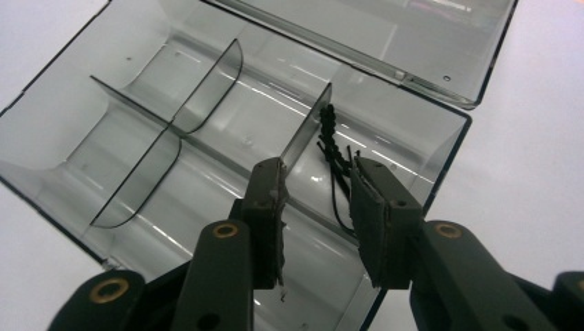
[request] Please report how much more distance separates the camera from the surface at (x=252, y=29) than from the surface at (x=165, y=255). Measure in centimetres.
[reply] 3.5
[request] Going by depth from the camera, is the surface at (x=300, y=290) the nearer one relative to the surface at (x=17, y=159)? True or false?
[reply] true
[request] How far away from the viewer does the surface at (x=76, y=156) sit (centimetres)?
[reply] 17.7
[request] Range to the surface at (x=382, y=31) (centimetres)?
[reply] 17.9
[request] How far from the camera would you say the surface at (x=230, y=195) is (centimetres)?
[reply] 15.9
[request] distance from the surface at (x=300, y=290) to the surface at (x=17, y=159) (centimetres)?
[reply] 18.6
